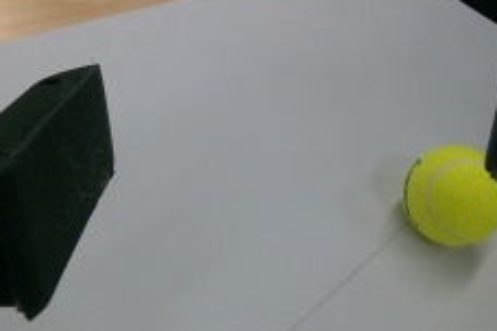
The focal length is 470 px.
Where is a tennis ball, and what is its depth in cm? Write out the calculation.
Pixel: (454, 203)
Edges: (429, 150), (475, 242)
Size in pixels = √((475 - 429)² + (242 - 150)²) = 103 px
Real size ≈ 6.4 cm
Distance = focal length × real size / size in pixels = 470 × 6.4 / 103 = 29.2 cm
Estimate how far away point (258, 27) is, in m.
0.471
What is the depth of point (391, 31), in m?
0.537
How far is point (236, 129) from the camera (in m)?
0.359
